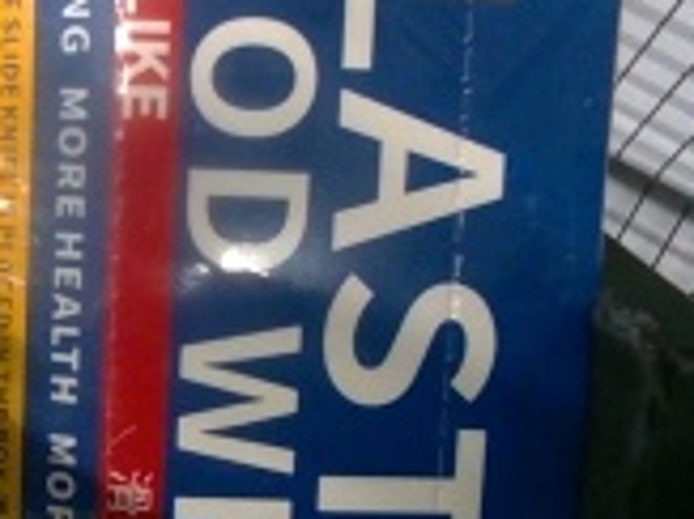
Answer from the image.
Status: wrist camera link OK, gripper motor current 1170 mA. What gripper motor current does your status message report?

The status message reports a gripper motor current of 1170 mA.

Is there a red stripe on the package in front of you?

Yes, a red stripe runs along the package.

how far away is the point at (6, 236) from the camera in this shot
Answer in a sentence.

Measured from the camera, the point at (6, 236) is 6.4 centimeters away.

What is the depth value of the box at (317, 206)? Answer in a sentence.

The box at (317, 206) has a depth from the camera of 6.7 centimeters.

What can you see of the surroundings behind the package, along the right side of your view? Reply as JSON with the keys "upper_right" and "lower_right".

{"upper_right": "a pale, striped background crossed by thin dark lines", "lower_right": "a dark greenish surface"}

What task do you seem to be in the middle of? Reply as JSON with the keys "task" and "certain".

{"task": "viewing or approaching a printed package up close", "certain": false}

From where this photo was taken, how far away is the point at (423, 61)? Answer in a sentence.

From the lens, the point at (423, 61) is about 6.7 centimeters away.

